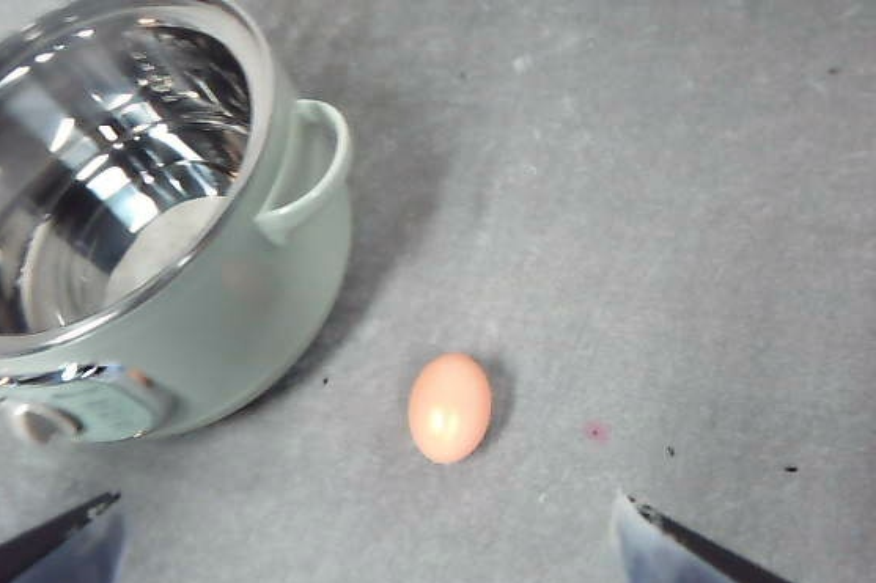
How deep is the egg relative to the fingertips, in the gripper's pointing direction?
Answer:
0.217 meters
what's the side-to-side gap from the fingers to the round knob
Answer:
Left: 0.175 meters
How far do I shift left or right to line up with the egg?
Answer:
Right: 0.035 meters
